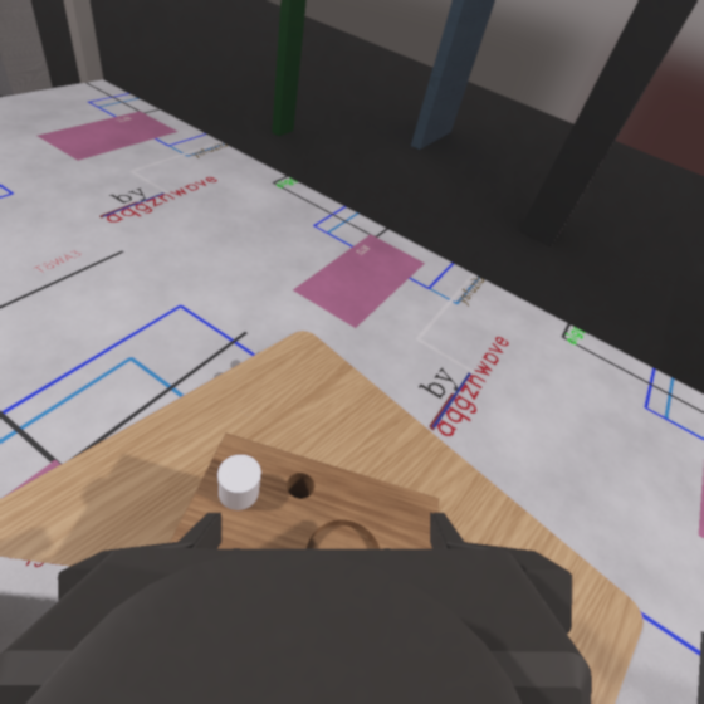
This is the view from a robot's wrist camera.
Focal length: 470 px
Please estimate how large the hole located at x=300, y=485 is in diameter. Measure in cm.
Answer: 1.2
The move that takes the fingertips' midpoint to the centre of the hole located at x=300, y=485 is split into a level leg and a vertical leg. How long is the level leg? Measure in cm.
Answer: 3.3
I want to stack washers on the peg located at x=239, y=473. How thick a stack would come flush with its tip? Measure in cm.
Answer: 1.6
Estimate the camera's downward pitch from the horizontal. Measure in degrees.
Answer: 45
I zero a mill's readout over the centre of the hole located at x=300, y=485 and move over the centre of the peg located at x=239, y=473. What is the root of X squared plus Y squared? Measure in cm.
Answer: 2.6
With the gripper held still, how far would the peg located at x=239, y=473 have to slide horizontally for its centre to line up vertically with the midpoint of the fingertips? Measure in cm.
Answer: 4.2
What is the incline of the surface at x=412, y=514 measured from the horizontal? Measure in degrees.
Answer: 0
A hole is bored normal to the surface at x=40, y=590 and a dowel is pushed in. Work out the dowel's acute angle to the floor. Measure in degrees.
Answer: 90
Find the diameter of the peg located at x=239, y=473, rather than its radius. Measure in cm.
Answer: 1.6
